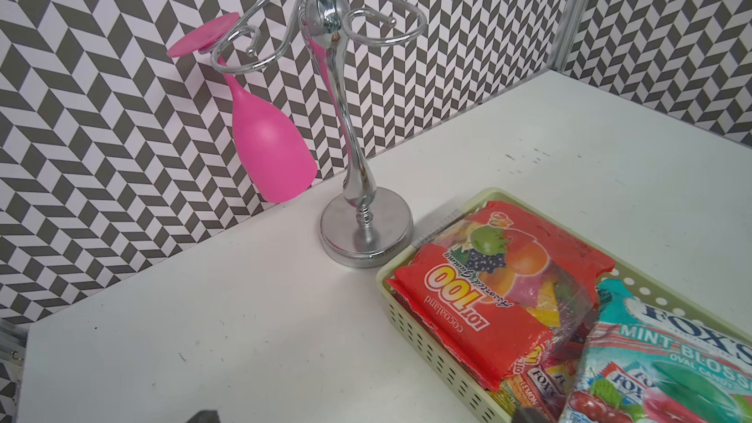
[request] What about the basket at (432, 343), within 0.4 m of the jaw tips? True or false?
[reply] true
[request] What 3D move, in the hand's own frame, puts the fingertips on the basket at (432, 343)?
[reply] right by 0.080 m, down by 0.130 m, forward by 0.166 m
